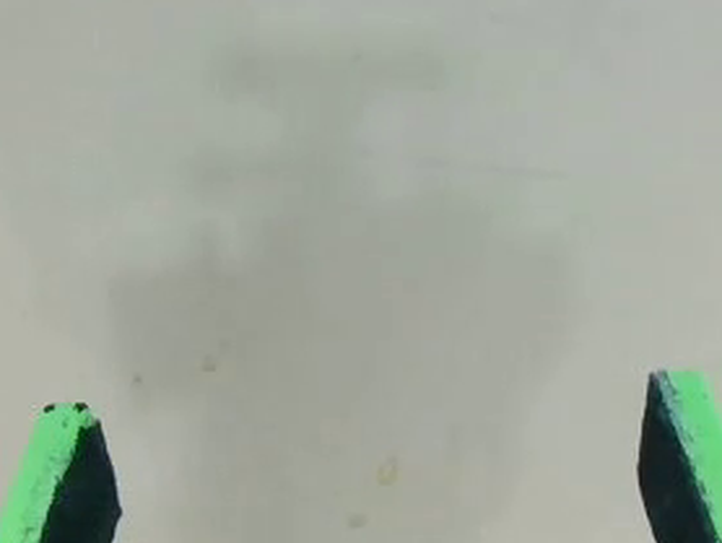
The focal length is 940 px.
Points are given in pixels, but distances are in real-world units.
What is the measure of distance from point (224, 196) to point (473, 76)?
0.327 feet

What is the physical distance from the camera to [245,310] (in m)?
0.334

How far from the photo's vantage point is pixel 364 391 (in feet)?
1.127

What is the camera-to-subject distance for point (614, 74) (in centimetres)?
34.1

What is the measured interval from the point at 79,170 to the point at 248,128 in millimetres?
62

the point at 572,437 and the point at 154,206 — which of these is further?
the point at 572,437

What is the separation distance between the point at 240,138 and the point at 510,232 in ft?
0.341

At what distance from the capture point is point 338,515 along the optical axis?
34.8 cm

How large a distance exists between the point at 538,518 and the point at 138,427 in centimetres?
15.7

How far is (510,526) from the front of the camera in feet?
1.175

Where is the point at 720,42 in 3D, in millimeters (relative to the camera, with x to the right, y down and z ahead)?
(142, -88, 345)

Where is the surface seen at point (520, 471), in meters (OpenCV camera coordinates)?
(0.061, 0.078, 0.356)

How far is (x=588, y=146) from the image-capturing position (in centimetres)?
34.4

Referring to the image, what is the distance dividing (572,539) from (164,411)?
167 mm

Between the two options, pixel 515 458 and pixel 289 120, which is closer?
pixel 289 120

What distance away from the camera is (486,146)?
0.339 metres

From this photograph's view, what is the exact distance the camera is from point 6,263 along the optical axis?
0.321 m

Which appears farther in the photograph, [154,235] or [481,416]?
[481,416]

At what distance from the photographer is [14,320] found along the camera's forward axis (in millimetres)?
324

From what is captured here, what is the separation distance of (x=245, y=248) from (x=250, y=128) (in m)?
0.042

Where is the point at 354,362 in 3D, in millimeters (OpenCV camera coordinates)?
(-2, 33, 342)
